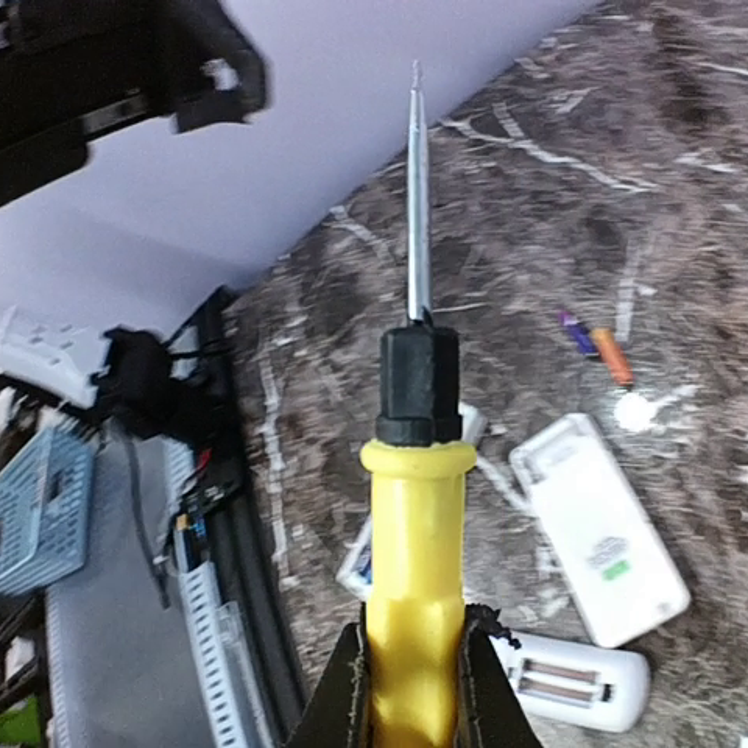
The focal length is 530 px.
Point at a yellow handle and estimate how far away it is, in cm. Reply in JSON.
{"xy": [415, 614], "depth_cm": 7.9}
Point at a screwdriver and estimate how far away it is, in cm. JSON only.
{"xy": [418, 463], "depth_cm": 8.0}
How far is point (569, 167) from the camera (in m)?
0.422
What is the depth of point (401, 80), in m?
0.546
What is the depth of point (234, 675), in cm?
38.6
